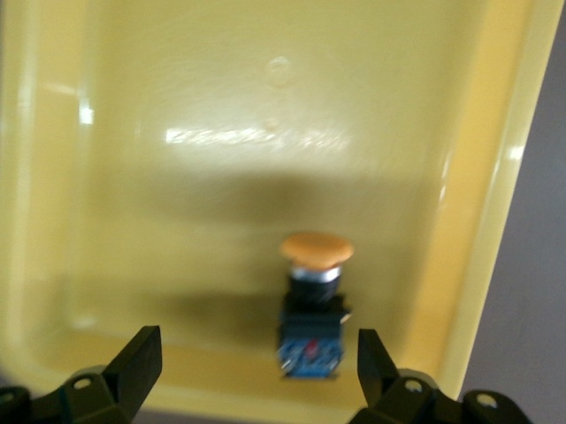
Q: Estimate, in the real 3D scene, the distance from the spot at (310, 351) to the spot at (467, 241).
A: 108 mm
Q: How much distance lies between the spot at (26, 51) and the spot at (118, 357), point to point?
A: 153 mm
Q: For this image, determine the depth of the spot at (424, 388).
A: 103 mm
Q: Looking at this photo, what's the depth of the spot at (310, 351)?
A: 192 mm
